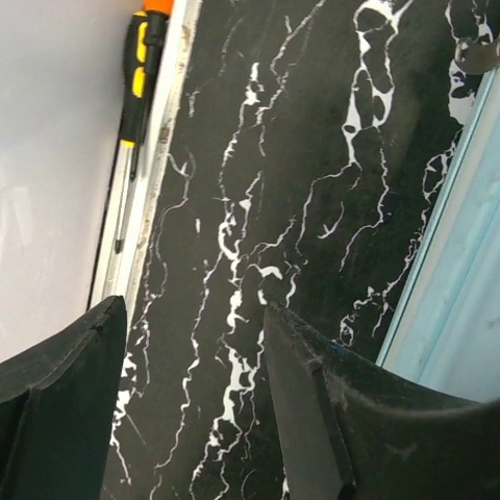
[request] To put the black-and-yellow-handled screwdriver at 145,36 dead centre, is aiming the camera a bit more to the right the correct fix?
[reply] No
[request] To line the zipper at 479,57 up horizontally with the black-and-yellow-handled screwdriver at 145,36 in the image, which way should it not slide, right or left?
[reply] Right
